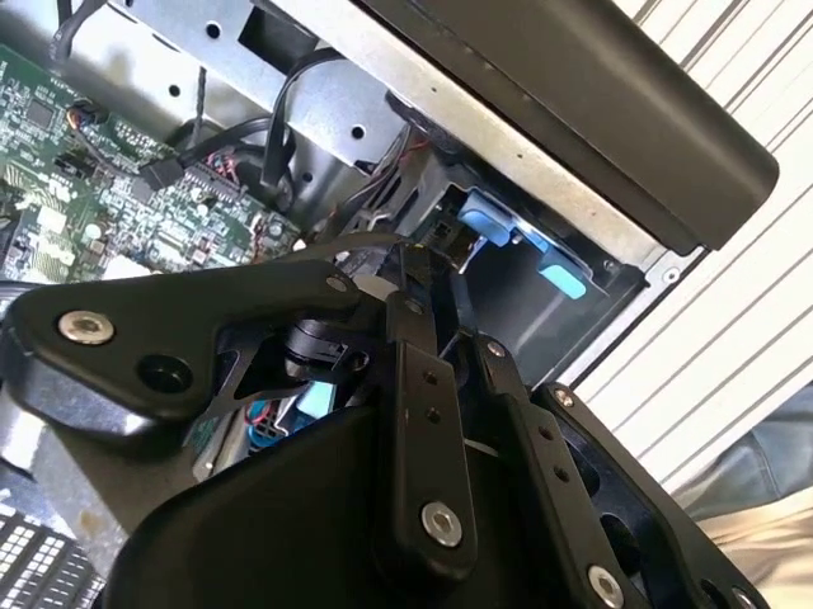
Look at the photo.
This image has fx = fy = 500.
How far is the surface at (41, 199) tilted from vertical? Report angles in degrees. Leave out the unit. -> 89
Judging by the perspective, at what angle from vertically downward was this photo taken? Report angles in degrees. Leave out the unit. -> 26
